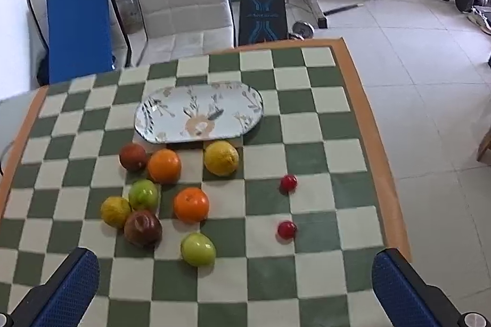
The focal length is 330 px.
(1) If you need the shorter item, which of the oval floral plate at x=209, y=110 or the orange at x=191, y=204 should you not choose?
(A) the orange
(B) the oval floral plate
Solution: (B) the oval floral plate
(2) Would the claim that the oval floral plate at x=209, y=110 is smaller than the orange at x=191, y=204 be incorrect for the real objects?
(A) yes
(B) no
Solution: (A) yes
